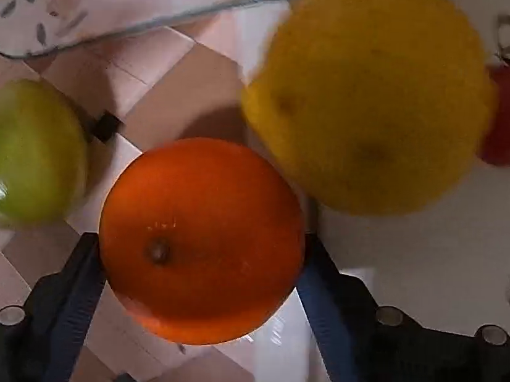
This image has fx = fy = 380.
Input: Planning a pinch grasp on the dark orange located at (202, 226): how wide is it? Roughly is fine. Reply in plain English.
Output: Around 6 cm across.
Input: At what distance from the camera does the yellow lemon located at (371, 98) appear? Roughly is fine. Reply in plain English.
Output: Its depth is about 7 cm.
